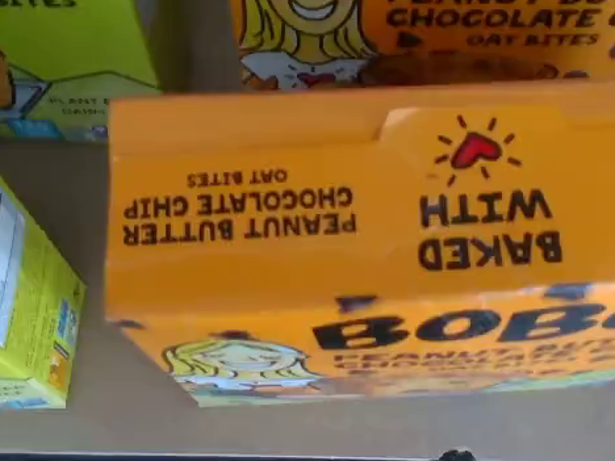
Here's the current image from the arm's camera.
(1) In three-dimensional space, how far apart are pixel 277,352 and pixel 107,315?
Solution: 48 millimetres
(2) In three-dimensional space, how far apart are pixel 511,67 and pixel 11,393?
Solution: 200 millimetres
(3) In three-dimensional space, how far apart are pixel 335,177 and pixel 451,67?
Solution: 119 millimetres
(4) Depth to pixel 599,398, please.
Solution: 295 millimetres
